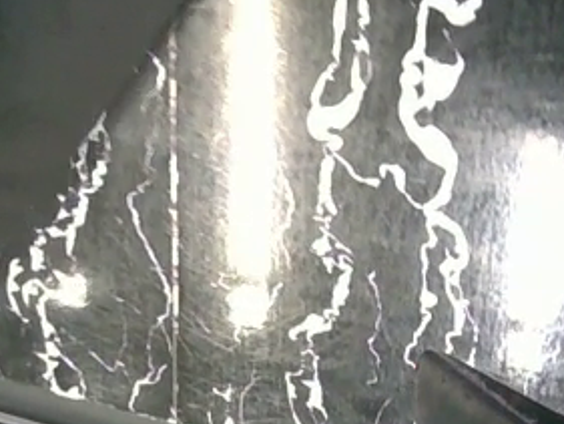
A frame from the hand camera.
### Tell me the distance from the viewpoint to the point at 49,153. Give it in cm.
The estimated depth of the point at 49,153 from the camera is 40 cm.

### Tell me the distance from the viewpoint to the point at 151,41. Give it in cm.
The estimated depth of the point at 151,41 from the camera is 37 cm.

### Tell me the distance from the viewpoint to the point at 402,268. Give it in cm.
The estimated depth of the point at 402,268 from the camera is 36 cm.

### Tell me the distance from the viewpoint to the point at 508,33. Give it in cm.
The estimated depth of the point at 508,33 from the camera is 32 cm.

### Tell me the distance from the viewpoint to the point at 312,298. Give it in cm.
The estimated depth of the point at 312,298 from the camera is 38 cm.

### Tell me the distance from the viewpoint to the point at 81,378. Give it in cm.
The estimated depth of the point at 81,378 from the camera is 45 cm.

